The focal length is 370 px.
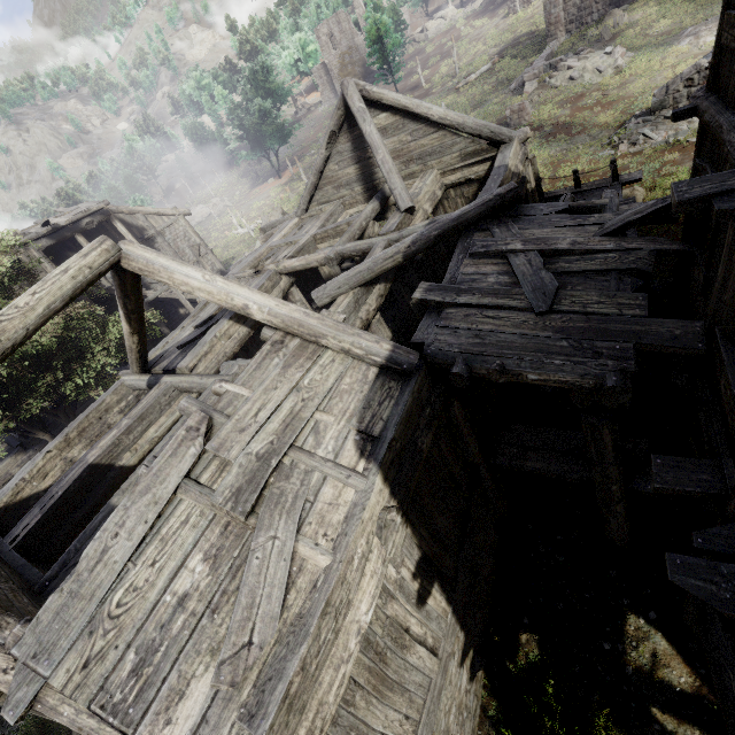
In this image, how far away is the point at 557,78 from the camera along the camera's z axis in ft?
77.6

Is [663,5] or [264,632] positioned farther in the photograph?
[663,5]

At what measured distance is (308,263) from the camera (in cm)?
1099

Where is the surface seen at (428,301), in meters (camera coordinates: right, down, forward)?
(1.04, -1.12, 6.23)

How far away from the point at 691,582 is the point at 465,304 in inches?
166

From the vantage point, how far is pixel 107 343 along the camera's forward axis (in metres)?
16.3

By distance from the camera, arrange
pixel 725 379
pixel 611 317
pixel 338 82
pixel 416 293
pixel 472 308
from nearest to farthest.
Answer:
pixel 725 379 < pixel 611 317 < pixel 472 308 < pixel 416 293 < pixel 338 82

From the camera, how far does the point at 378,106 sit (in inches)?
451

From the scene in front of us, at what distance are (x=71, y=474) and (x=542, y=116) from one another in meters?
28.0

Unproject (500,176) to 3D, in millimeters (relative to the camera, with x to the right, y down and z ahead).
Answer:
(3415, -4923, 9461)

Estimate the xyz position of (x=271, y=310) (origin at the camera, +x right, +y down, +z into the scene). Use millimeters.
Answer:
(-1443, -856, 5531)

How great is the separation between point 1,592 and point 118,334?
12873 millimetres

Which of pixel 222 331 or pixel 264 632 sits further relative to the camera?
pixel 222 331

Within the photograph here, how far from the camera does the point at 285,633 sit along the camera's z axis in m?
3.51

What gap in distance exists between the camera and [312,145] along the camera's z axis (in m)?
58.9

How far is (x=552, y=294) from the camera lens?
18.1 feet

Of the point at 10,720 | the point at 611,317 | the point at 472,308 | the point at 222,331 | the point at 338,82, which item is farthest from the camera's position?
the point at 338,82

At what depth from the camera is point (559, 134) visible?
67.8 feet

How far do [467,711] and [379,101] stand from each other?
1480cm

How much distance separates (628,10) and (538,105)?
12.4 metres

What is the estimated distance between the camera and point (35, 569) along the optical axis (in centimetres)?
588

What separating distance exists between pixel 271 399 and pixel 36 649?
3140 mm

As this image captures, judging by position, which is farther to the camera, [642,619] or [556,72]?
[556,72]
